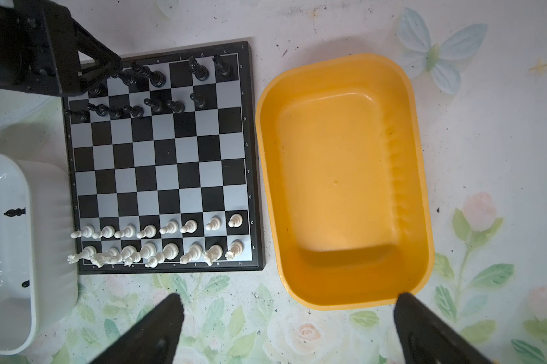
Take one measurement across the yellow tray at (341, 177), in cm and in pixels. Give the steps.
Real span ~ 24.5 cm
Opposite edges: (327, 61), (362, 307)
Span in the image = sqrt((362 - 327)**2 + (307 - 61)**2) = 248 px
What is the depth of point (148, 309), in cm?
33.3
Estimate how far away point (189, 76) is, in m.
0.29
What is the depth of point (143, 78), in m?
0.30
